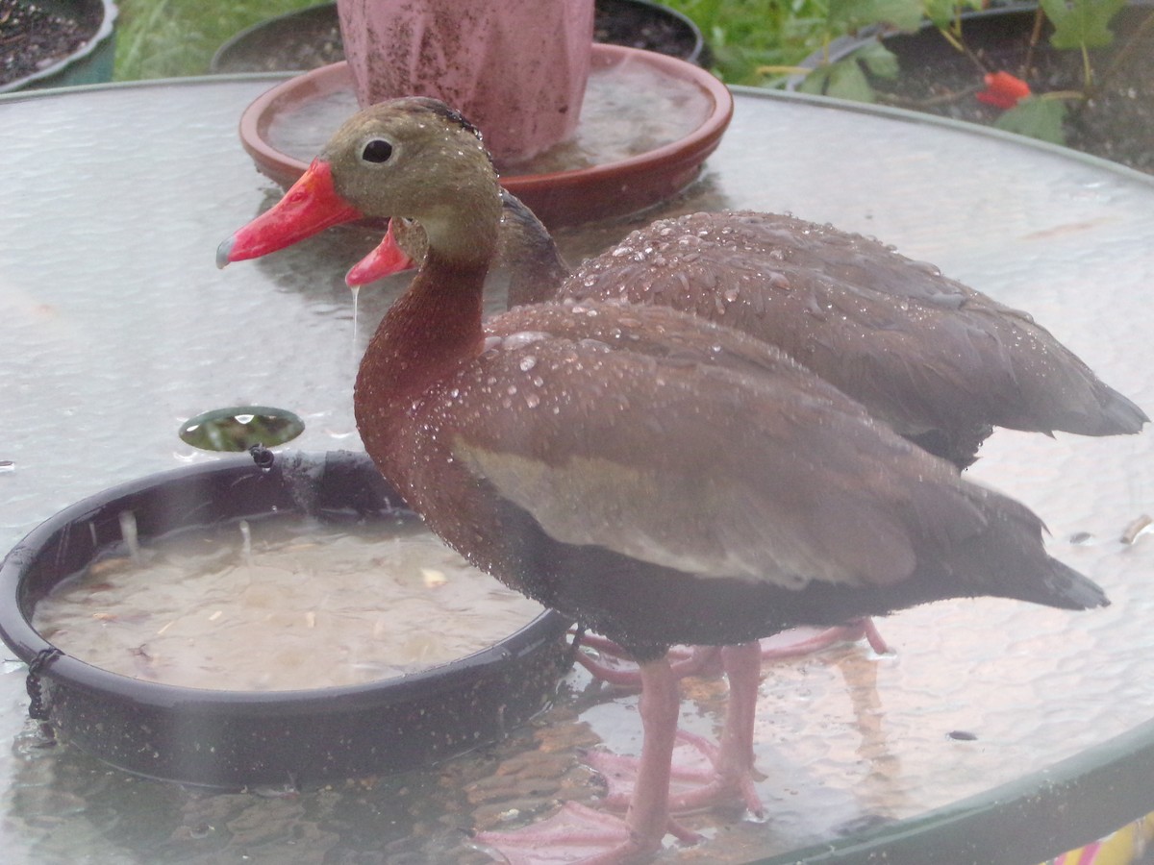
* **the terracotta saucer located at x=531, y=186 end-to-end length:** 250 millimeters
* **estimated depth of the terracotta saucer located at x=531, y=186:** 1190 millimeters
